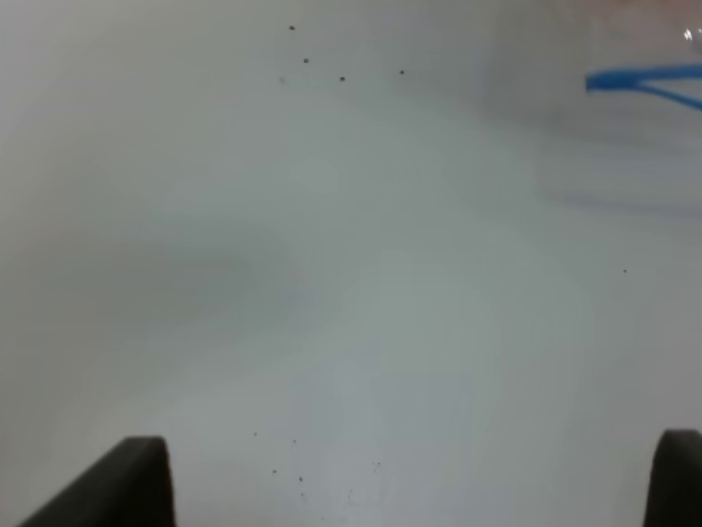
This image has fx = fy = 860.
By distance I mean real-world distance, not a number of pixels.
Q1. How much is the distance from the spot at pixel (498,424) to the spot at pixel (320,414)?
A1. 7.6 cm.

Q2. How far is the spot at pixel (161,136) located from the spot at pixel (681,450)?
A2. 37.4 cm.

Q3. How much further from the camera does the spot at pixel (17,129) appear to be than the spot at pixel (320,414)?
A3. 8.3 cm.

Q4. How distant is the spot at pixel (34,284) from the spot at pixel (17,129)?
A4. 9.4 cm.

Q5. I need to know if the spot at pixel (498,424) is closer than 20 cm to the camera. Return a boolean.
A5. False

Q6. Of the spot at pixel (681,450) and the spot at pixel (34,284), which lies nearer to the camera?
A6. The spot at pixel (681,450).

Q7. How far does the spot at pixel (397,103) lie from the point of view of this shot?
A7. 45.9 cm.

